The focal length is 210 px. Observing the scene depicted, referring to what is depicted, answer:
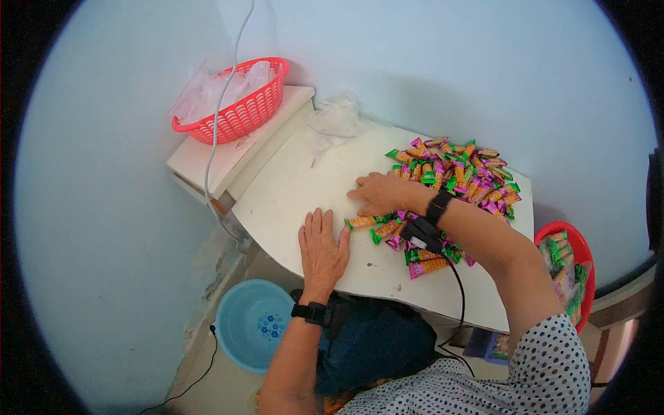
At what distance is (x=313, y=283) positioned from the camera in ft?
1.119

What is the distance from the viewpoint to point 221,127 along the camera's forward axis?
1.340 feet

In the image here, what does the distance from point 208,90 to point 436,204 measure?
1.871 ft

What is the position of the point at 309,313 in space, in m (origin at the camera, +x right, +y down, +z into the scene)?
(-0.046, 0.176, 0.302)

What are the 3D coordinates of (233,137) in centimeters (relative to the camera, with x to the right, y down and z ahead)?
(-25.8, -15.9, 46.3)

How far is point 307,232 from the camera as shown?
418 mm

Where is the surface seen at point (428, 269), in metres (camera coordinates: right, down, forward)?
(0.167, 0.124, 0.357)

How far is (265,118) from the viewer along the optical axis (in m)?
0.477

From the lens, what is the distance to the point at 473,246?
0.846 ft

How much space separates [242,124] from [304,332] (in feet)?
1.465

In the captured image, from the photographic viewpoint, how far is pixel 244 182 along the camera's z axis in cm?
51.8

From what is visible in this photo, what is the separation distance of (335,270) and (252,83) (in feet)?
1.609

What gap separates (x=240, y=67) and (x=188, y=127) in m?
0.319

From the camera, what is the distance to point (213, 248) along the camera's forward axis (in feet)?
2.733

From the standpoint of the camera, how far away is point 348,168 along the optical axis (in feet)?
1.695

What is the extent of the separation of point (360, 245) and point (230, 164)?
0.337 metres

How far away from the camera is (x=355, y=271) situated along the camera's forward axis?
1.269 ft

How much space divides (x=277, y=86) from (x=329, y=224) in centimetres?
35.1
